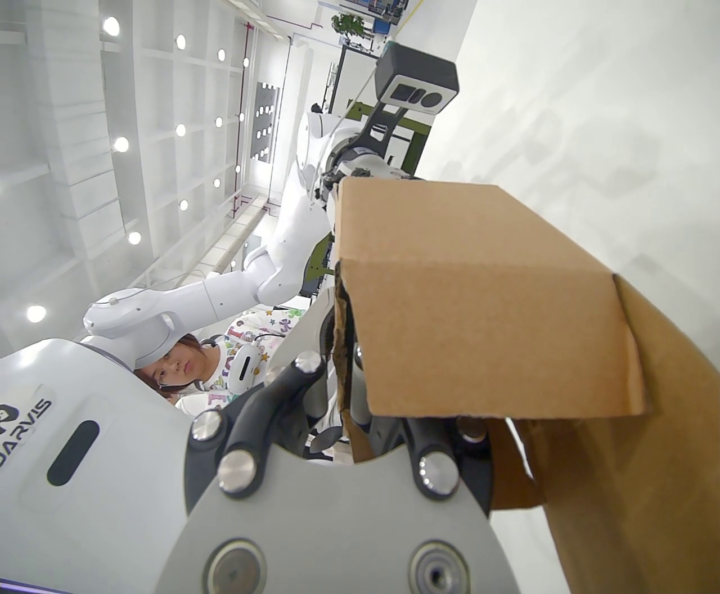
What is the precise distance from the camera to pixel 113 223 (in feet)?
13.25

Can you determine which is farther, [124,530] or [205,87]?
[205,87]

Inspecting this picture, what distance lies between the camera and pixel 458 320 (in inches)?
2.71

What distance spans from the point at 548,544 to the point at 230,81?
736.8cm

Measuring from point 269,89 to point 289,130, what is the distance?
3.062 feet

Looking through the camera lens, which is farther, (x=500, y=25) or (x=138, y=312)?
(x=138, y=312)

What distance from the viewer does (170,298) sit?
18.34 inches

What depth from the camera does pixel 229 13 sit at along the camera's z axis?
15.450 feet

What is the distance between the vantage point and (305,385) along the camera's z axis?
0.08 meters

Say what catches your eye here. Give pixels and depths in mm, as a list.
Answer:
- carton [477,316]: 69 mm

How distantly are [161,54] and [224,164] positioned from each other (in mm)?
2449

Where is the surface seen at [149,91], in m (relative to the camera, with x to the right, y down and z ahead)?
(-3.169, -2.933, 3.862)

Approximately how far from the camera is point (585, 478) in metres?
0.07

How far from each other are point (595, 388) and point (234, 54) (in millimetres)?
7412

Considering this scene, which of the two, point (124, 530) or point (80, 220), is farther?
point (80, 220)

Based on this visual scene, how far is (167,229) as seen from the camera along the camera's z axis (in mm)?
5079

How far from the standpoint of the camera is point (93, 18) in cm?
288.0

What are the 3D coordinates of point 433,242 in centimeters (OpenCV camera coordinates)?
(2.5, -1.3, 8.6)
